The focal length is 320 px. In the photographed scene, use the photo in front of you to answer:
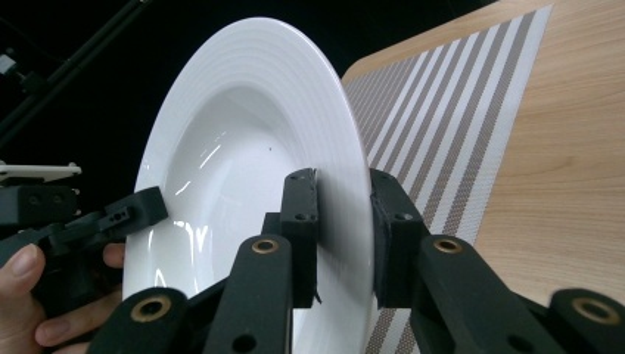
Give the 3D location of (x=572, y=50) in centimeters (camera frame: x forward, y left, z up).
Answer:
(25.8, -21.1, 10.2)

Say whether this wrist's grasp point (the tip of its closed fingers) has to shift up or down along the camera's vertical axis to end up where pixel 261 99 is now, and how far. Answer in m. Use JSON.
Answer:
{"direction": "up", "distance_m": 0.042}

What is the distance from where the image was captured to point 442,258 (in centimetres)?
6.5

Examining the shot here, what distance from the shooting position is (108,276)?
22.7 cm

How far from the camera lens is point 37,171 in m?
0.245

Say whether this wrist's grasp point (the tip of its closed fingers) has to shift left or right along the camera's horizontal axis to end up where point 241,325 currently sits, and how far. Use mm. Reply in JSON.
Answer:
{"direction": "left", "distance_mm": 20}

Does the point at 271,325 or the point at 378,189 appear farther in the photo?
the point at 378,189

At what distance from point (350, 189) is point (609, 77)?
0.251 m

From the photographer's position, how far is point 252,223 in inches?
6.94

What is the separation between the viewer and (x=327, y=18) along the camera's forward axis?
48.82 inches

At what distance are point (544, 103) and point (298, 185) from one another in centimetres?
24.9

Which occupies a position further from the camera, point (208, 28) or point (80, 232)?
point (208, 28)

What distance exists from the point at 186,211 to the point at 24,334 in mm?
116

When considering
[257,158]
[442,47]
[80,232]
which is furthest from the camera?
[442,47]

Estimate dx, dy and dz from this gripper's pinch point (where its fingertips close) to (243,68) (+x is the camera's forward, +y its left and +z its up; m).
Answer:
(0.039, 0.041, 0.058)

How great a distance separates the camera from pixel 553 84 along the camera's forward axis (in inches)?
9.87

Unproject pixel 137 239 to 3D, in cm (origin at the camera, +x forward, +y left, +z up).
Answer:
(21.7, 11.9, -4.3)

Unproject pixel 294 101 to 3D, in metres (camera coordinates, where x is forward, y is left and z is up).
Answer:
(0.109, 0.006, 0.026)

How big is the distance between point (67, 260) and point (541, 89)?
371 millimetres

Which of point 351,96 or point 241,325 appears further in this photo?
point 351,96

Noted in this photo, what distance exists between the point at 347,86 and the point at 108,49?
2.444 ft

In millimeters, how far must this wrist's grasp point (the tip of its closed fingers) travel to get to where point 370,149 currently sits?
270

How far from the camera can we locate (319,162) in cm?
9.6

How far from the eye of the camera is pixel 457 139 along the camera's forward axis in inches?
11.31

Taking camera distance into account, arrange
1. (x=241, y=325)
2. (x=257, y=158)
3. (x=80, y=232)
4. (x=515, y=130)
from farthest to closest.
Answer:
(x=515, y=130) > (x=80, y=232) > (x=257, y=158) > (x=241, y=325)

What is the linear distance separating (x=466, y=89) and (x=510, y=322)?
1.045 feet

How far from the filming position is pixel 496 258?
201 millimetres
